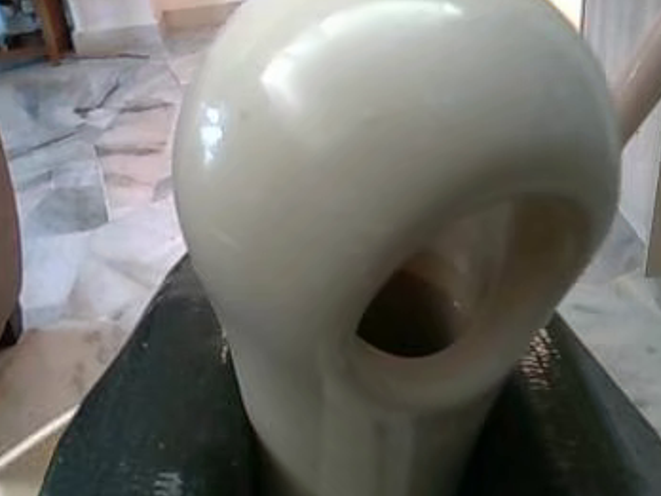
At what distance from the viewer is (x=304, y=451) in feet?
0.202

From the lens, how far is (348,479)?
2.48 inches

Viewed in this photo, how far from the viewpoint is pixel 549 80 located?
6.2cm

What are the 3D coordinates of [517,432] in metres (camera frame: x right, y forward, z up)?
(0.016, 0.069, -0.016)

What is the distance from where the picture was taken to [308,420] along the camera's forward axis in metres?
0.059

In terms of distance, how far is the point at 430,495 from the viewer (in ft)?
0.219

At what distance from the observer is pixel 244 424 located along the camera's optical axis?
6.4 cm

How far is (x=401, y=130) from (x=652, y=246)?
1364 mm

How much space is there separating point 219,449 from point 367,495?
0.51 inches

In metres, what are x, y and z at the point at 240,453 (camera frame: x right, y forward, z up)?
(-0.007, 0.063, -0.017)

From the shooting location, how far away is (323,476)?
63 millimetres

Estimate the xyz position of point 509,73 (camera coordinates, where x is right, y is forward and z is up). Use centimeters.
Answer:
(1.4, 6.1, 1.4)

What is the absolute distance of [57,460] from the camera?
0.207 ft

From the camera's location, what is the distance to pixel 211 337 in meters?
0.070
